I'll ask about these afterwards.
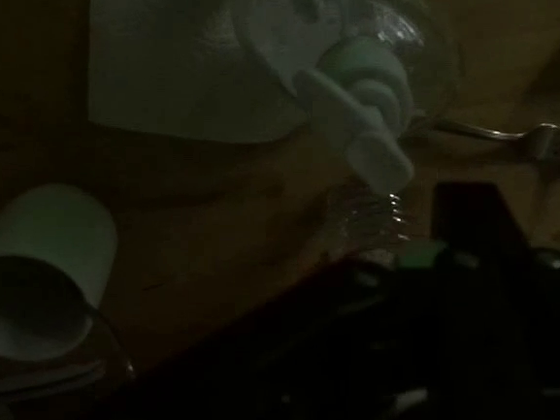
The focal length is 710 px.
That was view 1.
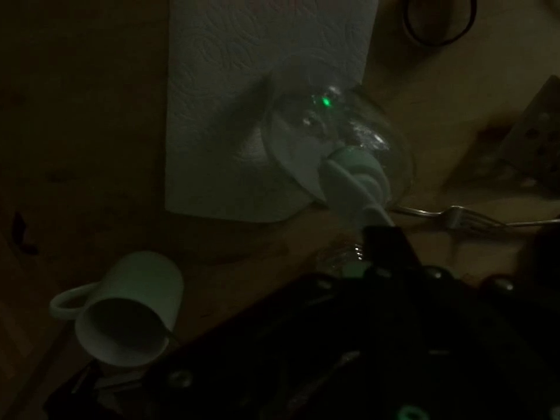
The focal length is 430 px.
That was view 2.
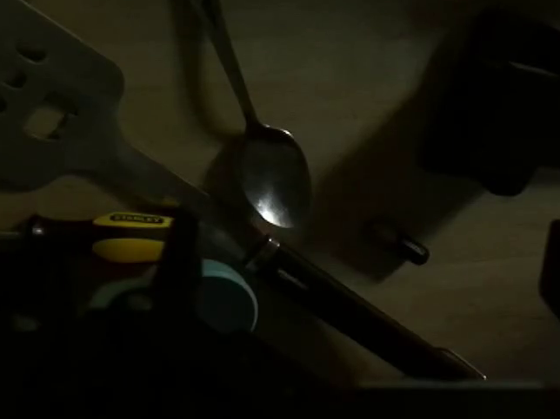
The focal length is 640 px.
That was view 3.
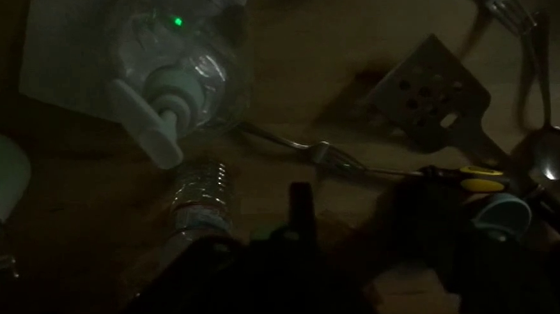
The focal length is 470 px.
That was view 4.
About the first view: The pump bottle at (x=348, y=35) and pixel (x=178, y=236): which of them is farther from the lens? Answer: Pixel (x=178, y=236).
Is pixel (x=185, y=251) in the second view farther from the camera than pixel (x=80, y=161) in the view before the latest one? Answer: Yep.
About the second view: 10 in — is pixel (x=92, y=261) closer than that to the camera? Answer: Nope.
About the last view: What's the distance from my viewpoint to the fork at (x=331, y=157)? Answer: 20.3 in.
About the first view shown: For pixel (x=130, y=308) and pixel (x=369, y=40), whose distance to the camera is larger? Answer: Pixel (x=130, y=308).
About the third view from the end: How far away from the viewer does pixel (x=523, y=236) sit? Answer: 18.5 in.
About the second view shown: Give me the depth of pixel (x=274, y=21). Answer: 14.5 in.
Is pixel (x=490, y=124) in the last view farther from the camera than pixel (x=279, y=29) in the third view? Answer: Yep.
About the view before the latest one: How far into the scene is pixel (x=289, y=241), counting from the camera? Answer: 16.5 in.
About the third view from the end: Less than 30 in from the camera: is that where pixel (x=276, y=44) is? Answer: Yep.
